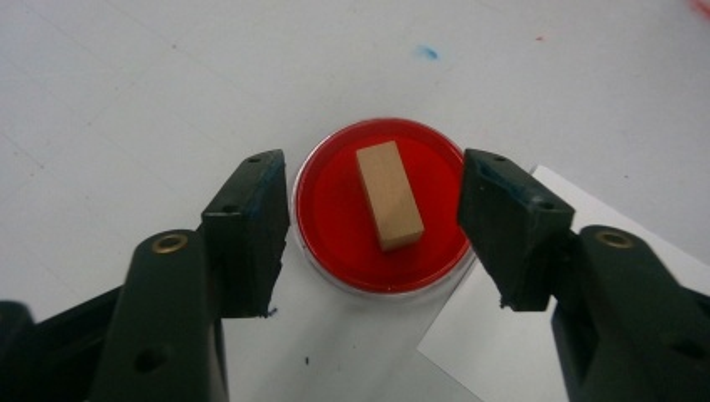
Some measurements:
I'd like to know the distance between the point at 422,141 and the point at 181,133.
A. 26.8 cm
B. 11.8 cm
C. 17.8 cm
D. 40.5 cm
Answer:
B
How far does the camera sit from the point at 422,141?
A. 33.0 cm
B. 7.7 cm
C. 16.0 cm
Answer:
C
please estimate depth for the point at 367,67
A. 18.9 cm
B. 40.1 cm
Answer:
A
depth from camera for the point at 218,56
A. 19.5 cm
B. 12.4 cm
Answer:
A
